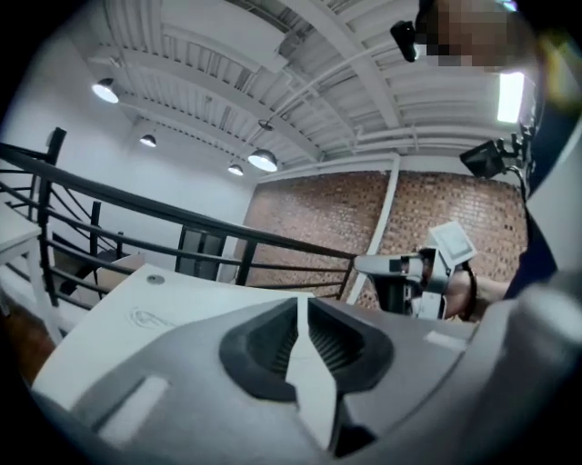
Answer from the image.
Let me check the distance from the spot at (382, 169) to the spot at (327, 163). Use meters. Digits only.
1.06
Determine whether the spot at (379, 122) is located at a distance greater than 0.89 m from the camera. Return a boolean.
True
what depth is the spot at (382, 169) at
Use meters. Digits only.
1.76
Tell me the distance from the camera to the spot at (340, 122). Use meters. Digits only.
1.56
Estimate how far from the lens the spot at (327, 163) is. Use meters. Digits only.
2.48
